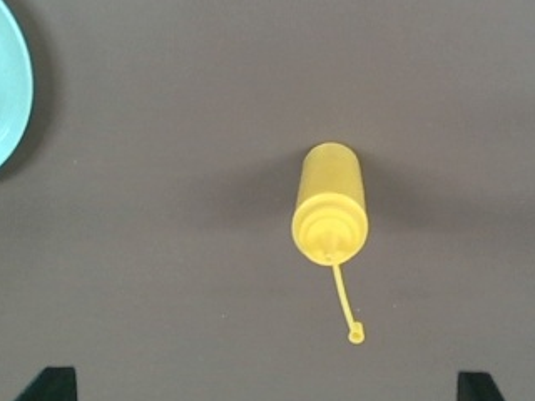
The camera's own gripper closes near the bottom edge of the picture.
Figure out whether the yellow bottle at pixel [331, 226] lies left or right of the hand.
Pretty sure it's right.
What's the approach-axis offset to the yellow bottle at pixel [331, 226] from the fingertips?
Roughly 9.1 inches.
